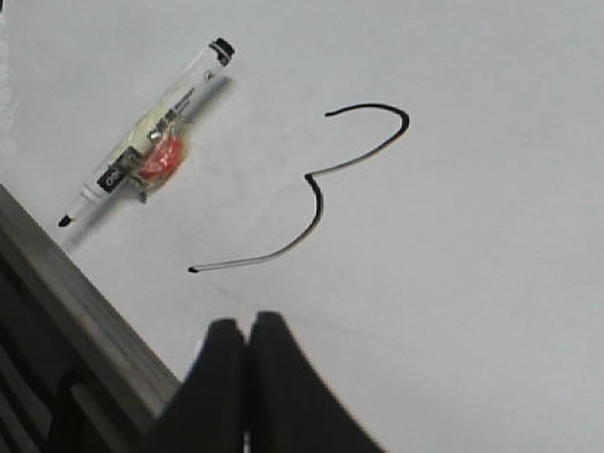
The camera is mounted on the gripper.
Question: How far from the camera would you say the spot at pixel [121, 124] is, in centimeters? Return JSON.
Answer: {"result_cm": 43.0}

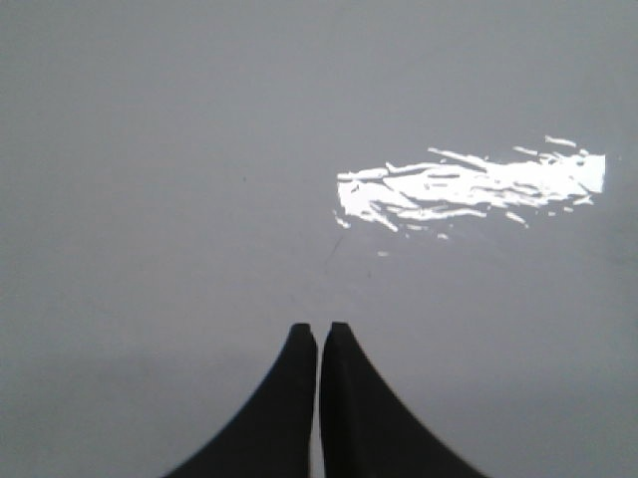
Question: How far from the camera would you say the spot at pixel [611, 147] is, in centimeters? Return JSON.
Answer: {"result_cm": 24.7}

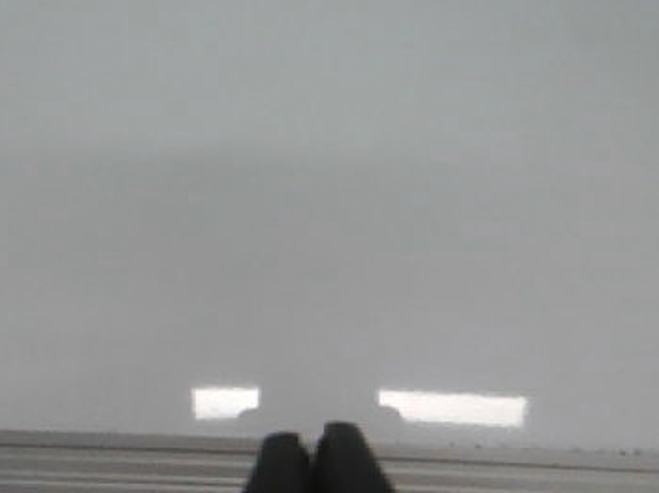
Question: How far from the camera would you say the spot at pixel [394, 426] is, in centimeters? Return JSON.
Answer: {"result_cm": 18.6}

